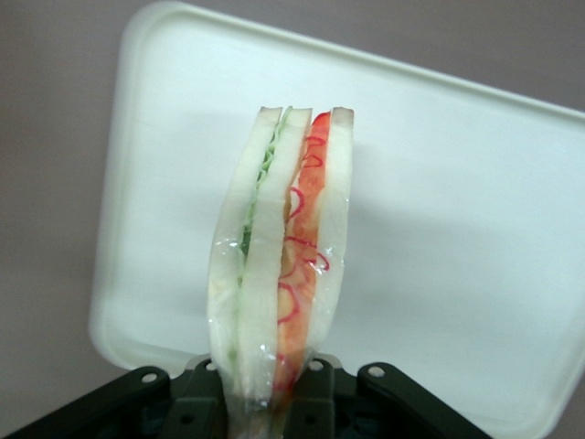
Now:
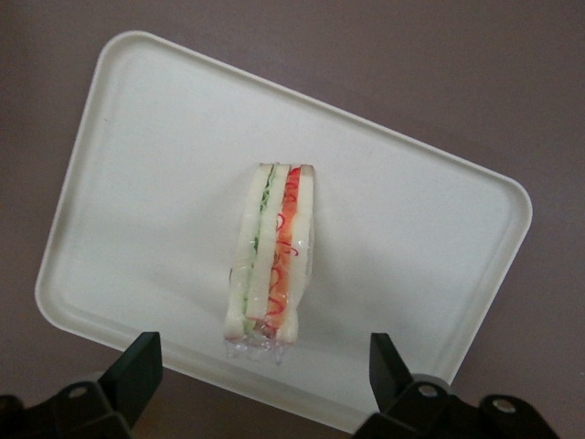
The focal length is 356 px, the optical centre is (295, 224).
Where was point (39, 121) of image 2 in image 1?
[62, 132]
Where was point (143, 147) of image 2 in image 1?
[192, 149]
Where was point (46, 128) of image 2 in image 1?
[71, 140]
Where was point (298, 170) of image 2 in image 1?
moved
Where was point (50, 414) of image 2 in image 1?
on the gripper
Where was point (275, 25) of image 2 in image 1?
out of view
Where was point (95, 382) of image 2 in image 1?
on the gripper
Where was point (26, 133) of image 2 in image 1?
[49, 149]
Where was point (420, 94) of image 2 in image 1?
[529, 40]
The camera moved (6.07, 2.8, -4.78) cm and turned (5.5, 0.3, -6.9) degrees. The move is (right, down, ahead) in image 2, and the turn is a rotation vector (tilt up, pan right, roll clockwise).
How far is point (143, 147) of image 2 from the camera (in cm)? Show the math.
Same point in image 1: (192, 149)
Lens distortion: small
Corrected for the turn = (192, 149) rotated by (-5.5, -0.3, 6.9) degrees = (199, 172)
Disparity in x = 199 − 143 = 56 px
Pixels from centre = 199 − 295 = -96 px
Depth = (focal length × move right − pixels from centre × move ahead) / disparity = (356 × 6.07 − (-96) × (-4.78)) / 56 = (2160.92 − 458.88) / 56 = 1702.04 / 56 = 30.4 cm
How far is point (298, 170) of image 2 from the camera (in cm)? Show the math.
Same point in image 1: it moved, so can't triangulate
Depth by eye ≈ 28.9 cm
